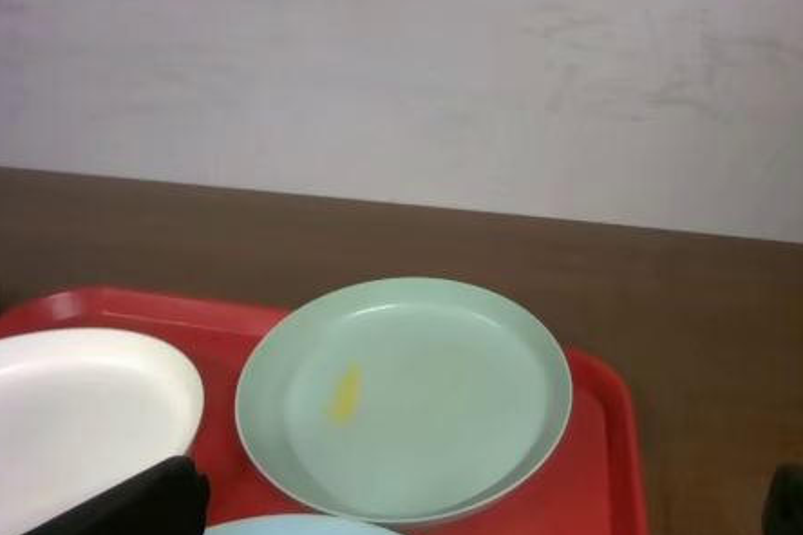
> Is the top plate at column 404, row 391 less broad than 0.08 m? Answer yes or no.
no
> quick one: does the top plate at column 404, row 391 move right or left to get to the white plate at column 49, row 411?
left
